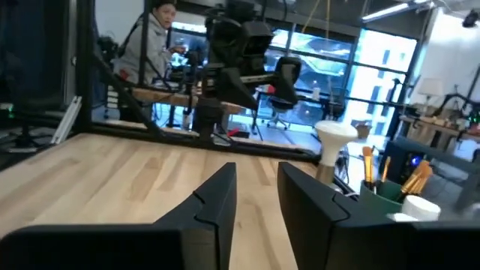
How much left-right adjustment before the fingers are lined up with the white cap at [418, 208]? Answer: 15.4 cm to the right.
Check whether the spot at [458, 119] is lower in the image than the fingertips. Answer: No.
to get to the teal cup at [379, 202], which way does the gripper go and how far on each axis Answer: 18.0 cm to the right / 14.7 cm down / 18.2 cm forward.
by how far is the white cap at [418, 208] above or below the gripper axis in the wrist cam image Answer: 8.6 cm down.
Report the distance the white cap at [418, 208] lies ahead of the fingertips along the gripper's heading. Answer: Roughly 8.8 cm.
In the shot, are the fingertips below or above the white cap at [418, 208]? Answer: Above.
